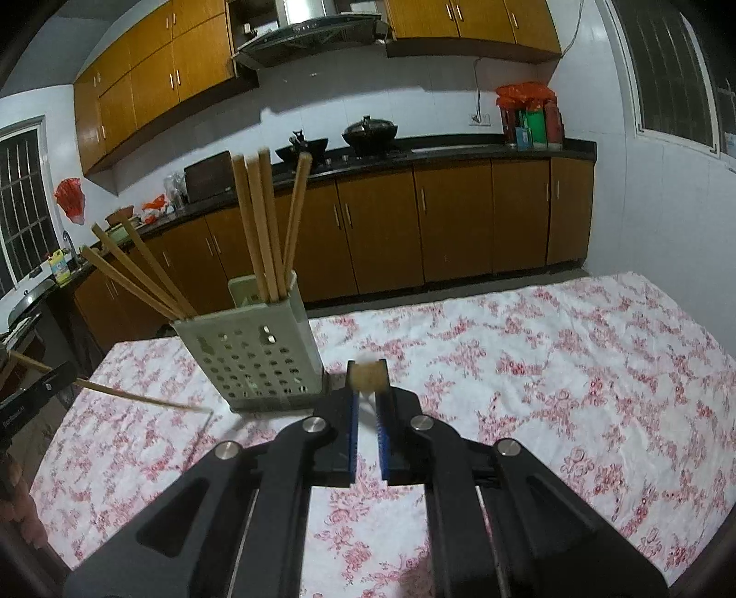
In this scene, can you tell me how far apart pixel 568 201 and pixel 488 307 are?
1.482 meters

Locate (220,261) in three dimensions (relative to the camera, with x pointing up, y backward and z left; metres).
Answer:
(0.225, -1.504, 0.859)

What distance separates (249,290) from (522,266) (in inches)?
65.75

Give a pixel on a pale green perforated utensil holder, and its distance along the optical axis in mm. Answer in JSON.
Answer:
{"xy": [258, 359], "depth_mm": 263}

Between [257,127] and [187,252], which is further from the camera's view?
[257,127]

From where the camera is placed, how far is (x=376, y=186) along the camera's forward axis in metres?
1.316

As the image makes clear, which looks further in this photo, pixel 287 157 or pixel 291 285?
pixel 287 157

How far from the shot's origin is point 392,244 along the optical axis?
4.844 ft

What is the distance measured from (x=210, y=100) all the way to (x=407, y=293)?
1.883 metres

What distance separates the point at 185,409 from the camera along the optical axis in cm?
31.7

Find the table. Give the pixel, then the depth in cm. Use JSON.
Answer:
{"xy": [575, 368], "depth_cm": 27.0}

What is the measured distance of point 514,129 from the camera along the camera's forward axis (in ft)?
4.795

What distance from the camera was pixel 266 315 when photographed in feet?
0.764

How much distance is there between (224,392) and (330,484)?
0.282 m

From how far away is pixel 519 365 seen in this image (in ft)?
0.997

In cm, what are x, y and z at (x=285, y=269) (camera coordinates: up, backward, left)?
(2.4, -21.6, 6.3)

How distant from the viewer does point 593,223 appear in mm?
1343

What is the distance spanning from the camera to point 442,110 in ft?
5.098
